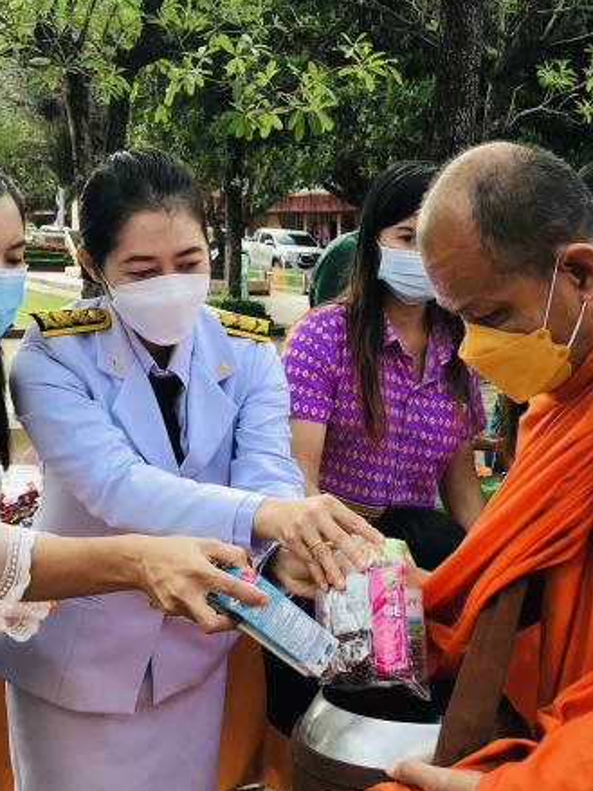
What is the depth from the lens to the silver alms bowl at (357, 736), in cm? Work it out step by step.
Edges: (299, 720), (434, 753)
Real span across the line of sight ≈ 20.8 cm
Apparent span = √((434 - 299)² + (753 - 720)²) = 139 px
Focal length ≈ 1010 px
Distance from the camera = focal length · real span / apparent span = 1010 · 20.8 / 139 = 151.1 cm
